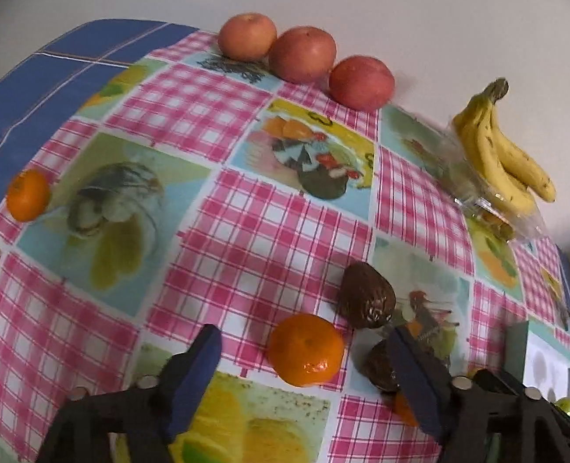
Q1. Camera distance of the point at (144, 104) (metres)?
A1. 0.201

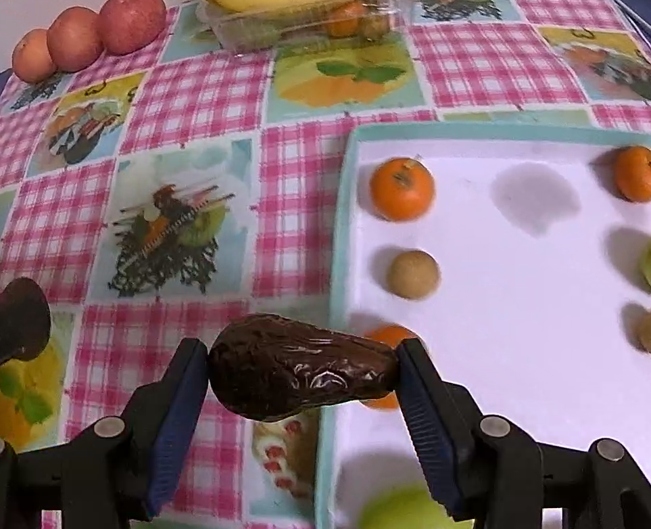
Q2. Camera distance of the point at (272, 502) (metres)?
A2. 0.184

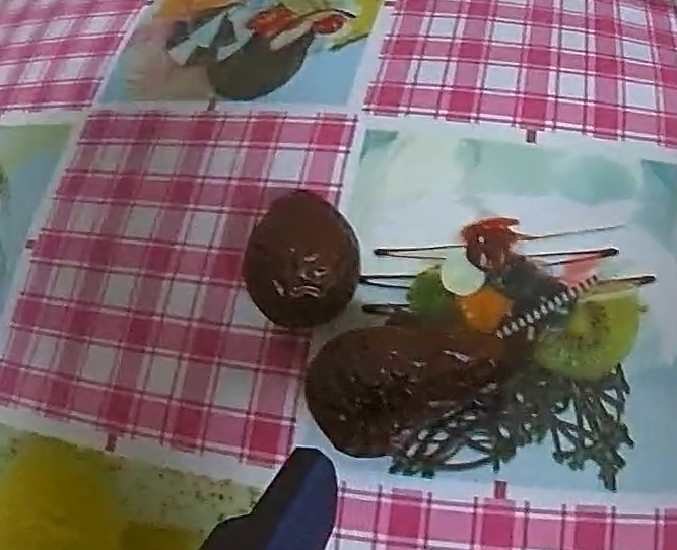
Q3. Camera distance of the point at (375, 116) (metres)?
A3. 0.220

